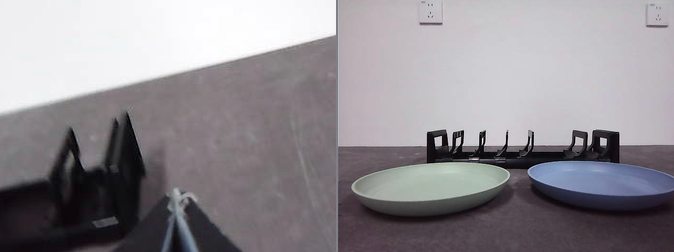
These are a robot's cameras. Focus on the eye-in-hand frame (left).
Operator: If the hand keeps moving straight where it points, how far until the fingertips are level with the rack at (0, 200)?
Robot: 12.5 inches.
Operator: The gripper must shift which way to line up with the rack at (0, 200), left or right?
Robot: Left.
